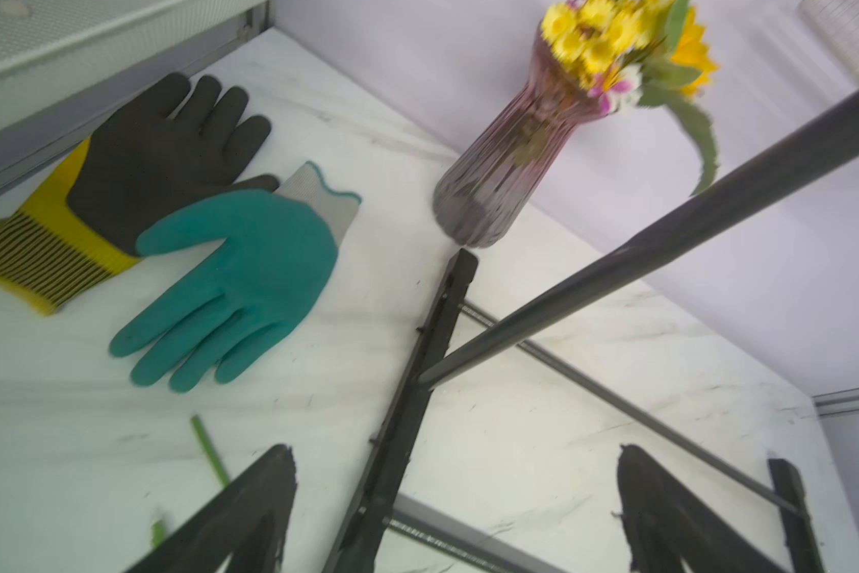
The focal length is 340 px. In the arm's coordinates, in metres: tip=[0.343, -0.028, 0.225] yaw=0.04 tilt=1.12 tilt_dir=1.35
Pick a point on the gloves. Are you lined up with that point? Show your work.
Gloves: at (231, 270)
Spot straight below the gripper: (325, 495)
Gap right in the picture ≈ -0.103 m
Gap up in the picture ≈ 0.140 m
Picture right, in the arm's axes = (cos(yaw), sin(yaw)) = (cos(0.04), sin(0.04)) = (0.999, 0.040)
Picture up, in the arm's axes = (-sin(yaw), cos(yaw)) = (-0.040, 0.999)
Move = gap right * picture right + gap up * picture up = -0.103 * (0.999, 0.040) + 0.140 * (-0.040, 0.999) = (-0.108, 0.136) m
Target = tip + move = (0.343, -0.028) + (-0.108, 0.136) = (0.235, 0.108) m
Length of the move = sqrt((-0.108)^2 + 0.136^2) = 0.174 m
Lined up (within 0.02 m)? 0.174 >= 0.02, so no
